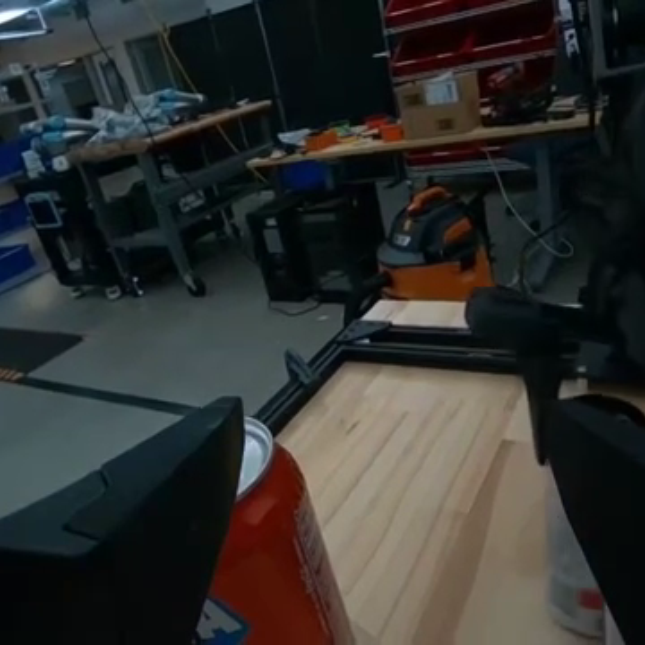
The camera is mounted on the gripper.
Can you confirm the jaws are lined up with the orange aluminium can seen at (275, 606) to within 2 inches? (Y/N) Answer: N
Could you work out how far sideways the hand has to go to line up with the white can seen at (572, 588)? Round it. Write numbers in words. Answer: Right five inches
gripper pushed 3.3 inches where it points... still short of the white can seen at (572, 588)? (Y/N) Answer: Y
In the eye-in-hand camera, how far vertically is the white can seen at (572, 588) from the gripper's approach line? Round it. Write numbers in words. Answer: Down nine inches
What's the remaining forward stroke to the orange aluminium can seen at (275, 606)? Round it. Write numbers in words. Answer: Two inches
